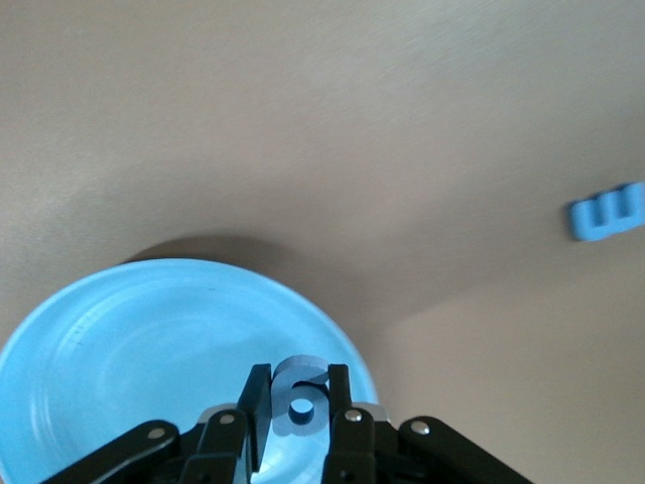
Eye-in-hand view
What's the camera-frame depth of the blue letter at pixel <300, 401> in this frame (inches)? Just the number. 6.0
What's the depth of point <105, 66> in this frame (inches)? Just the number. 7.1
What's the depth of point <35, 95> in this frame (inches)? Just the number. 7.1
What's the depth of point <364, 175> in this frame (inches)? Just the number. 7.9
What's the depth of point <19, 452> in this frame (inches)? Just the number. 8.2
